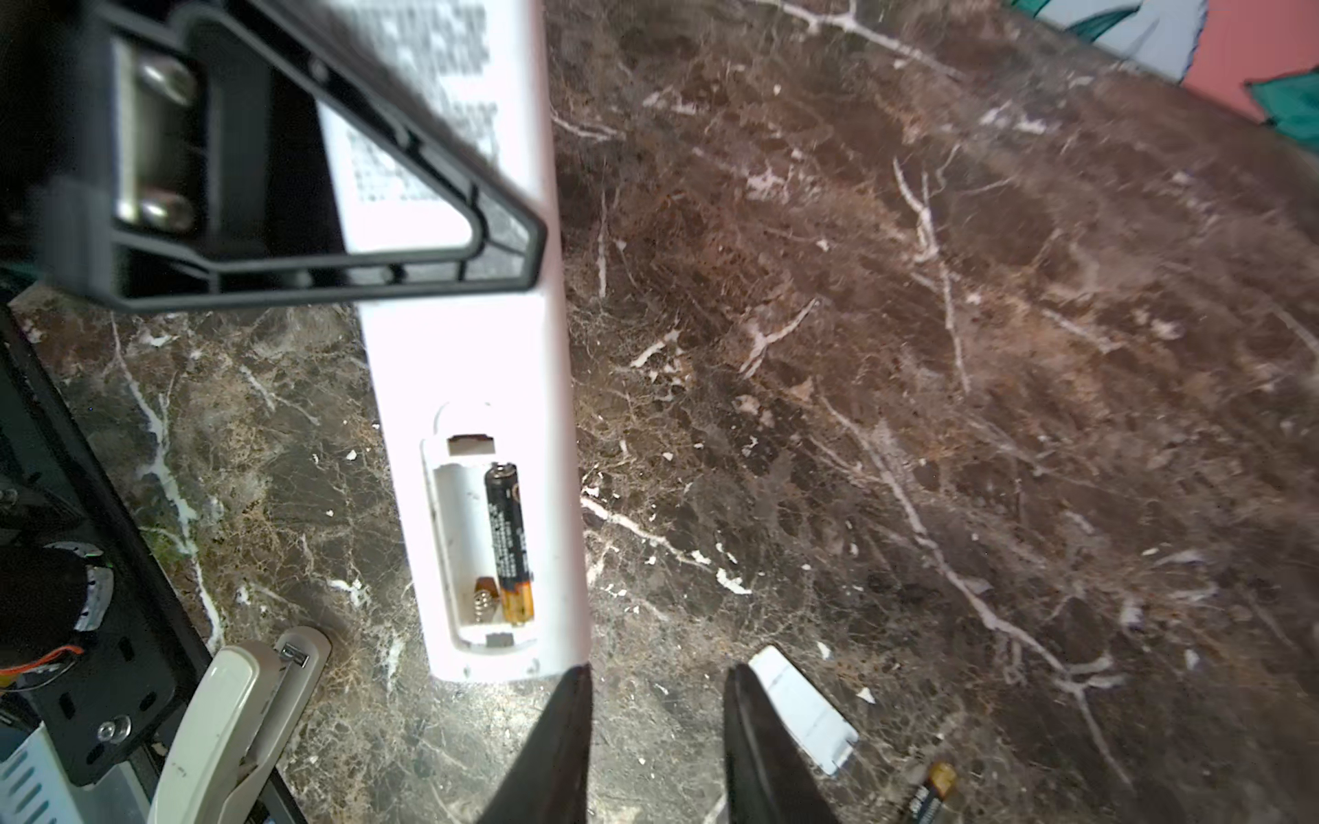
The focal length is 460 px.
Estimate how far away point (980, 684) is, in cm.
24.1
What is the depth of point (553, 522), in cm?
12.5
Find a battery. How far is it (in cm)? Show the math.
Pixel: (501, 476)
Endpoints: (498, 463), (520, 624)
Apparent size = √((520 - 498)² + (624 - 463)²) = 162 px
True size ≈ 4.5 cm
Distance from the camera = focal length × true size / apparent size = 460 × 4.5 / 162 = 12.8 cm
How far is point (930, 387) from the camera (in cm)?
28.7
